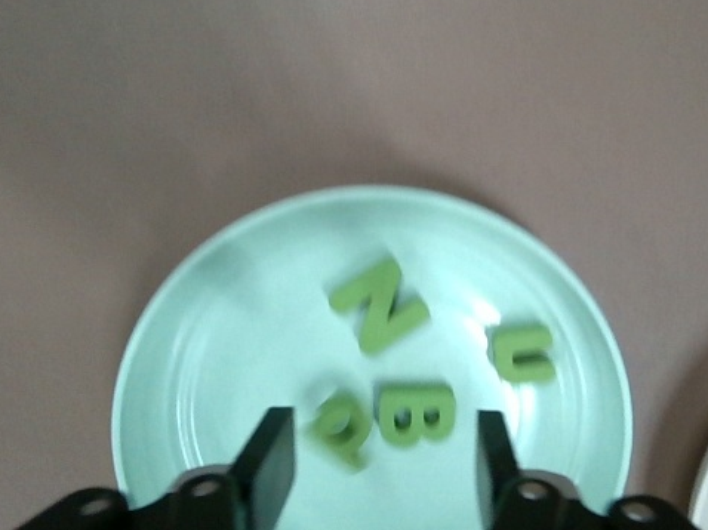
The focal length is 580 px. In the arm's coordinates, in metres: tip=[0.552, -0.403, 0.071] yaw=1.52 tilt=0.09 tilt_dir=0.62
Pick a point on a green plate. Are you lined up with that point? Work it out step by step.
Green plate: at (211, 323)
Going straight down, the gripper lands at: (385, 366)
Gap right in the picture ≈ -0.066 m
Gap up in the picture ≈ 0.023 m
Picture right, in the arm's axes = (cos(yaw), sin(yaw)) = (cos(1.52), sin(1.52)) = (0.051, 0.999)
Picture up, in the arm's axes = (-sin(yaw), cos(yaw)) = (-0.999, 0.051)
Move = gap right × picture right + gap up × picture up = -0.066 × (0.051, 0.999) + 0.023 × (-0.999, 0.051) = (-0.026, -0.065) m
New position = tip + move = (0.552, -0.403) + (-0.026, -0.065) = (0.526, -0.468) m
Length of the move = √((-0.026)² + (-0.065)²) = 0.070 m
Lined up (within 0.02 m)? 0.070 ≥ 0.02, so no
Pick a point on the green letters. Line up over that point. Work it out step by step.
Green letters: at (388, 307)
Going straight down, the gripper lands at: (385, 366)
Gap right in the picture ≈ 0.002 m
Gap up in the picture ≈ 0.026 m
Picture right, in the arm's axes = (cos(yaw), sin(yaw)) = (cos(1.52), sin(1.52)) = (0.051, 0.999)
Picture up, in the arm's axes = (-sin(yaw), cos(yaw)) = (-0.999, 0.051)
Move = gap right × picture right + gap up × picture up = 0.002 × (0.051, 0.999) + 0.026 × (-0.999, 0.051) = (-0.026, 0.003) m
New position = tip + move = (0.552, -0.403) + (-0.026, 0.003) = (0.526, -0.400) m
Length of the move = √((-0.026)² + 0.003²) = 0.026 m
Lined up already (within 0.02 m)? 0.026 ≥ 0.02, so no
